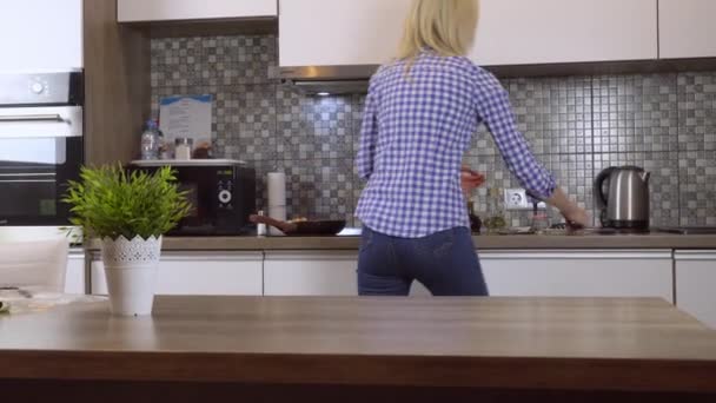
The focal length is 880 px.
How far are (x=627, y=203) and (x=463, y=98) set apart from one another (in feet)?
3.38

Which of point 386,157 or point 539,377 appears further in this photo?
point 386,157

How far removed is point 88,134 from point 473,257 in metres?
1.39

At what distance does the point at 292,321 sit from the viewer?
3.94ft

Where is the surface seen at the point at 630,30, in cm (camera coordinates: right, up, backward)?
(84, 53, -271)

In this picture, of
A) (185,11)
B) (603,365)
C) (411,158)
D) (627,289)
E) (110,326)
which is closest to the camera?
(603,365)

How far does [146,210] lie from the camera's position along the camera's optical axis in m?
1.29

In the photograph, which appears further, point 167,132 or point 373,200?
point 167,132

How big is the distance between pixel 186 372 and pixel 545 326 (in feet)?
1.50

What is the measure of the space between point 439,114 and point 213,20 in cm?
123

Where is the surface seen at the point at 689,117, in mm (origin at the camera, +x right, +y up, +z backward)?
(1137, 289, -3014)

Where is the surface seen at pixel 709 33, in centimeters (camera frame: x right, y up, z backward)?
(107, 51, -269)

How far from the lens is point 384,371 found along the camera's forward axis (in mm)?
918

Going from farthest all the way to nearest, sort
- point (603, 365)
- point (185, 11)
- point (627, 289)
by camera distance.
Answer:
point (185, 11) > point (627, 289) > point (603, 365)

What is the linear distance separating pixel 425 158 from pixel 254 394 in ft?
3.32

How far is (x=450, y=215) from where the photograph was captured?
6.58 feet

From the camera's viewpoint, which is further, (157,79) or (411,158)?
(157,79)

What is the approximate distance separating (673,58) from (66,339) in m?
2.19

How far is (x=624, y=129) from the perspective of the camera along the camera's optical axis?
9.98 ft

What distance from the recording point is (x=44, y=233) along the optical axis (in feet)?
9.09

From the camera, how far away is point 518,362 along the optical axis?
2.96 ft

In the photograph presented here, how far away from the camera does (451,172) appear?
79.9 inches

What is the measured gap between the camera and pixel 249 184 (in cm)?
301
